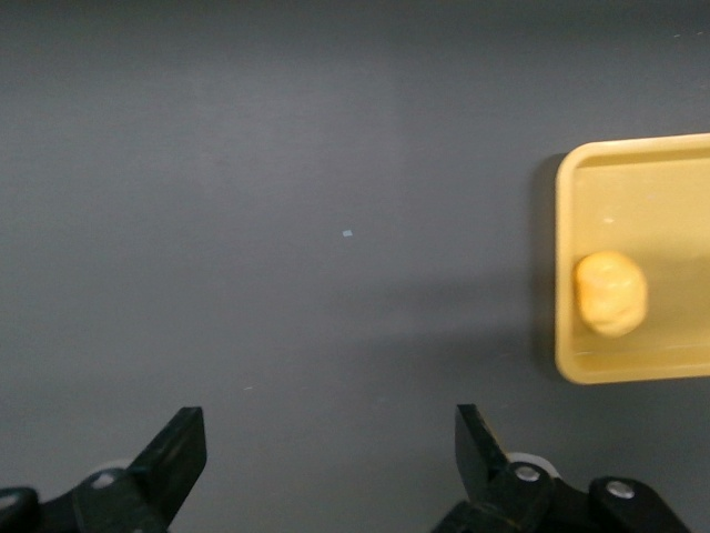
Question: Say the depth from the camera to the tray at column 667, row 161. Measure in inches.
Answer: It's 17.9 in away.

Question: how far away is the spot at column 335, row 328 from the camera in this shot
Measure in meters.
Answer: Roughly 0.491 m from the viewpoint.

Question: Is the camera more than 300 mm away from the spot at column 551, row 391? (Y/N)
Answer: Y

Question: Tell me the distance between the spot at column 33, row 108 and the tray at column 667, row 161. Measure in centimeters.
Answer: Roughly 67.6 cm.

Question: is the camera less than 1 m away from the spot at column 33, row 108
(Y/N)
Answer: Y

